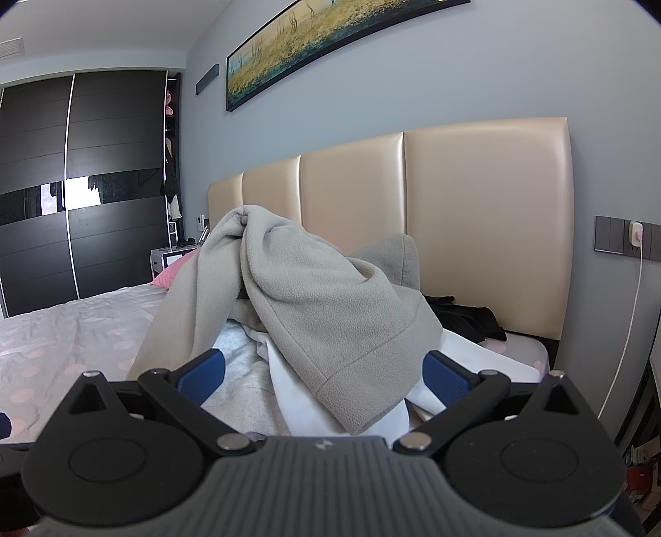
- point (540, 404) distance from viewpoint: 6.3 cm
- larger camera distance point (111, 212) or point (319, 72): point (111, 212)
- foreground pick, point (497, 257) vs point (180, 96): point (497, 257)
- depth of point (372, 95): 94.5 cm
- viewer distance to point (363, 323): 32.5 cm
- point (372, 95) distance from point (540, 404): 111.7 cm
